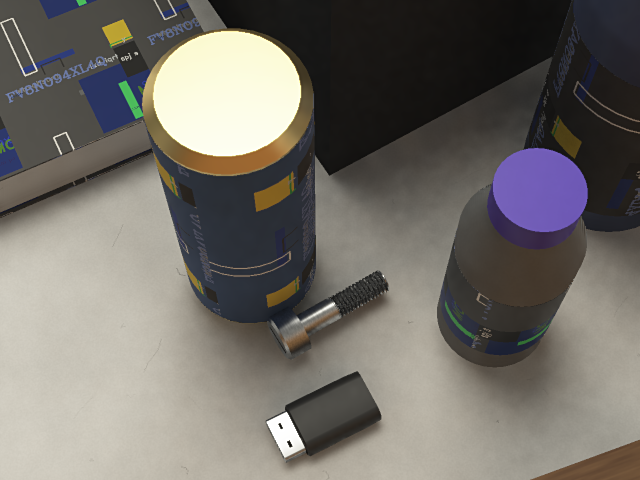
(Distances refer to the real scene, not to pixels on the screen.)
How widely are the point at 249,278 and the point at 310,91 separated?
8.8 centimetres

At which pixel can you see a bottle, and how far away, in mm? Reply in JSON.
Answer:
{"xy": [514, 258], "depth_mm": 359}

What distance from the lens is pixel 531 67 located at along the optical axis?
0.498 m

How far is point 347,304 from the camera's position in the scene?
43.7 centimetres

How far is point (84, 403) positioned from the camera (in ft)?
1.417

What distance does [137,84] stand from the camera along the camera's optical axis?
0.462m

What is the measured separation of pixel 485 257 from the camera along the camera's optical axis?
1.199ft

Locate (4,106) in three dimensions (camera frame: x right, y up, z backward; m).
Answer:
(-0.132, 0.056, -0.457)

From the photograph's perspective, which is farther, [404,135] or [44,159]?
[404,135]

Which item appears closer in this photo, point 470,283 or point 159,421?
point 470,283

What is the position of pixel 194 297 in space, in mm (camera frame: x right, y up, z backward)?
(-52, -24, -451)

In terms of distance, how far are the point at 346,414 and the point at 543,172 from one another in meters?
0.127

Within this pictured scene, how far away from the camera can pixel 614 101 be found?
15.03 inches

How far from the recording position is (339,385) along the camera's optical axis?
0.423 metres

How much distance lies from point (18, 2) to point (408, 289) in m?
0.211

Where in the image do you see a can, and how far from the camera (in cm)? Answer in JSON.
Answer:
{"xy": [237, 168], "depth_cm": 32.7}

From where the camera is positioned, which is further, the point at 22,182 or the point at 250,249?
the point at 22,182

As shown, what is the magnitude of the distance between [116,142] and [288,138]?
0.153 meters

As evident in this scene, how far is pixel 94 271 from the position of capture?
456 mm
